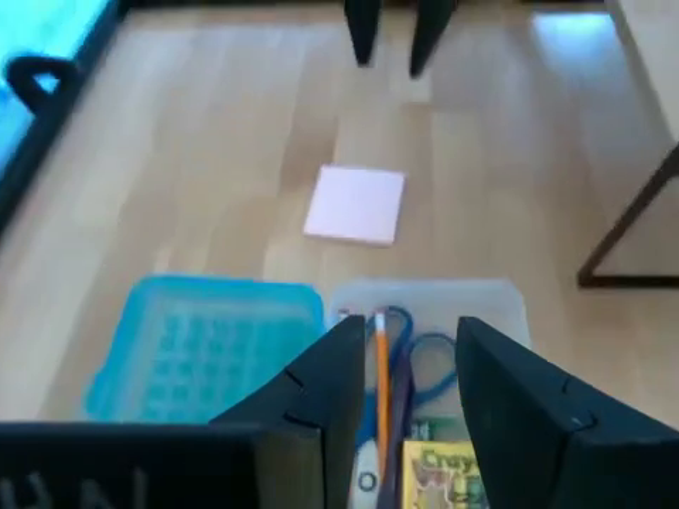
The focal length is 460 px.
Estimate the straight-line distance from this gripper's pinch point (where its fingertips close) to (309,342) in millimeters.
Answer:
233

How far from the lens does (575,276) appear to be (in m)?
0.342

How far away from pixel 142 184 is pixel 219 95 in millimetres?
134

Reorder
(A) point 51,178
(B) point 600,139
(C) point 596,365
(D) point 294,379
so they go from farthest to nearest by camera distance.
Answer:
(A) point 51,178 > (B) point 600,139 > (C) point 596,365 > (D) point 294,379

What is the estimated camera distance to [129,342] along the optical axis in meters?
0.314

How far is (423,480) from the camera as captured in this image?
25.1 cm

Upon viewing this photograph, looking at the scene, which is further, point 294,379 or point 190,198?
point 190,198

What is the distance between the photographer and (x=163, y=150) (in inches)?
18.38

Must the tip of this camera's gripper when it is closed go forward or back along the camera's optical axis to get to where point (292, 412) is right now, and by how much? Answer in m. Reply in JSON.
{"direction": "back", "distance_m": 0.045}

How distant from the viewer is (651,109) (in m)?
0.235

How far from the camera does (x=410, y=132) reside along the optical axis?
17.49 inches

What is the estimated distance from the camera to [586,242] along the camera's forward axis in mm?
357

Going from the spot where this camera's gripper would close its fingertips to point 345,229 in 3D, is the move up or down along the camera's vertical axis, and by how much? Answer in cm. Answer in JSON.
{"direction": "up", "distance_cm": 4.1}

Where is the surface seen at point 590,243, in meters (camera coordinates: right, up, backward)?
(0.203, 0.009, -0.355)

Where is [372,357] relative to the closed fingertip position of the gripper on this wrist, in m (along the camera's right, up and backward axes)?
(0.006, -0.052, -0.213)

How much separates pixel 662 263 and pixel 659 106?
0.537 ft

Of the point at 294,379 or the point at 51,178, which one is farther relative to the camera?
the point at 51,178

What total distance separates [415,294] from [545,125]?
0.237 meters

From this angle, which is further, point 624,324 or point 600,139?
point 600,139

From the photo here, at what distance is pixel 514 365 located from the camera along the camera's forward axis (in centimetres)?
7.5

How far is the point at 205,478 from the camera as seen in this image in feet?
0.119

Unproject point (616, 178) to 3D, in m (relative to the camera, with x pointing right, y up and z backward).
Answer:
(0.244, 0.067, -0.387)

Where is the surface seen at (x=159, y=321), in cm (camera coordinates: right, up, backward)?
(-12.9, -4.8, -33.6)

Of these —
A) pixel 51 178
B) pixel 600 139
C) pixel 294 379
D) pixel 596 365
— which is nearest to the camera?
pixel 294 379

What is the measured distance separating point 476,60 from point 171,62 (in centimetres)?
34.7

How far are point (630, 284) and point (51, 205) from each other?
506 mm

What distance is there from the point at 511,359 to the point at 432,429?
22.8 centimetres
